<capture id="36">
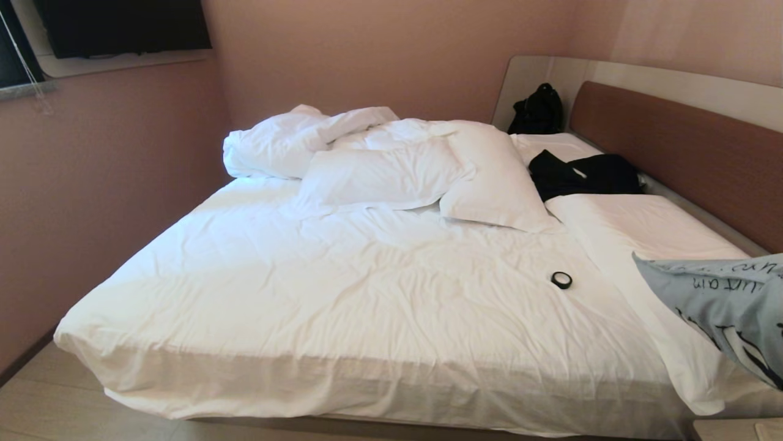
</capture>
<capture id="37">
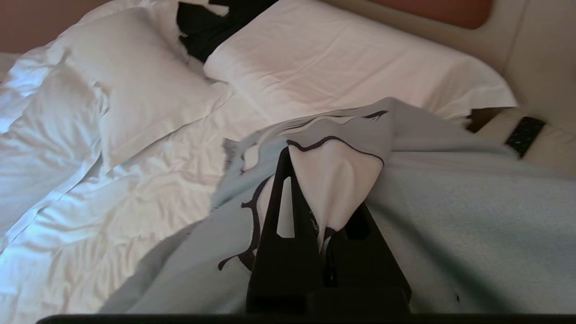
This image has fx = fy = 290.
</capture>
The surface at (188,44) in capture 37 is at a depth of 127.0 centimeters.
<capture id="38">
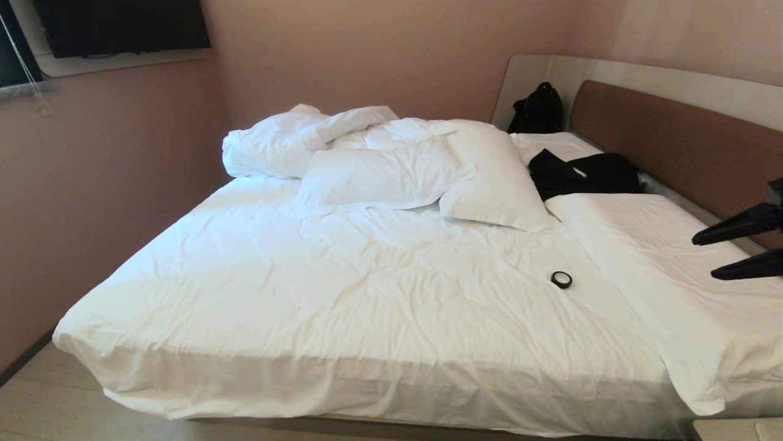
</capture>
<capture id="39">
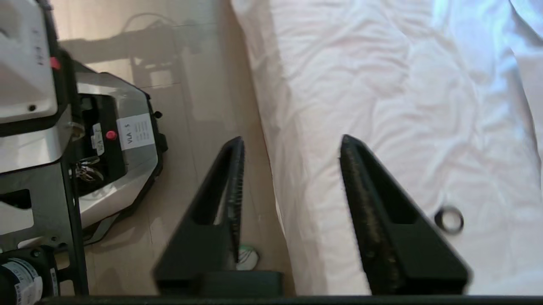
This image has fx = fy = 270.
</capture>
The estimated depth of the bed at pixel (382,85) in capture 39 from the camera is 64.9 centimeters.
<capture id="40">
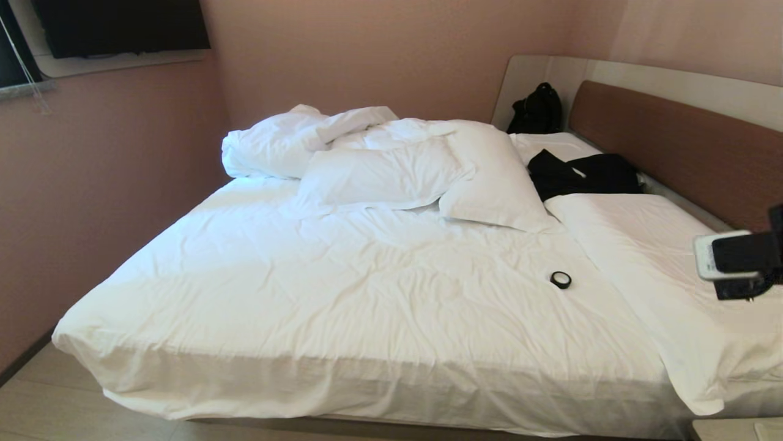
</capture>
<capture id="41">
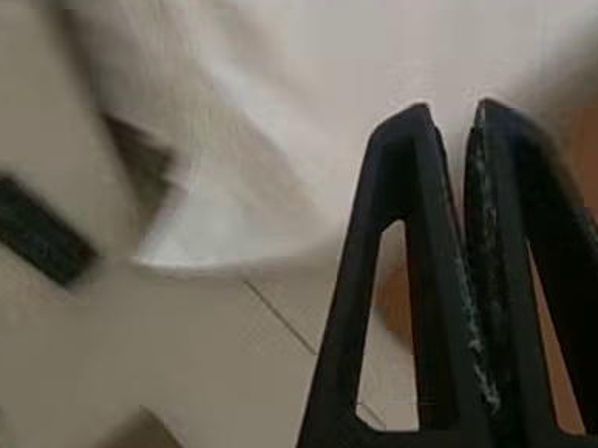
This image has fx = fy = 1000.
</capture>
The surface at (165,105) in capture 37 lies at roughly 97.9 centimeters from the camera.
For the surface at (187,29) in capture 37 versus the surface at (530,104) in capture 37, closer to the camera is the surface at (530,104) in capture 37.
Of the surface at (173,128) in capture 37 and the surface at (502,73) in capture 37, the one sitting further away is the surface at (173,128) in capture 37.
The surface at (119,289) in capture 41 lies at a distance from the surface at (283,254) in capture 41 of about 20.4 centimeters.
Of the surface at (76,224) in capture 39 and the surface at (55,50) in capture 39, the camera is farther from the surface at (55,50) in capture 39.
